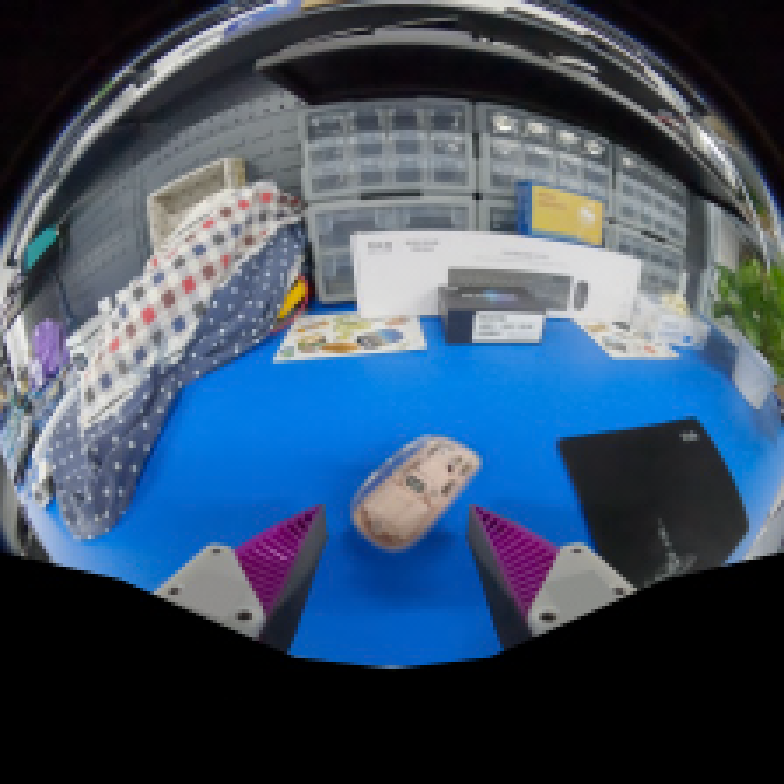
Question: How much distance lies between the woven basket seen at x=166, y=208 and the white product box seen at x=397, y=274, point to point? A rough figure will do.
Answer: It's about 64 cm.

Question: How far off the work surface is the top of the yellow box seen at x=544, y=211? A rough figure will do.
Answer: Its top is 22 cm up.

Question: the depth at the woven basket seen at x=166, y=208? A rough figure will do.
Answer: Depth: 49 cm.

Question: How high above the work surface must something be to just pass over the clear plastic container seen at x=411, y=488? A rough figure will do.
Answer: It reaches 2 cm.

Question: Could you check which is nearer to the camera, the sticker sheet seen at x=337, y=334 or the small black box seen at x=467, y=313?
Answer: The small black box is the nearer one.

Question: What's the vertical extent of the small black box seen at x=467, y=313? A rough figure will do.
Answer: It's 6 cm tall.

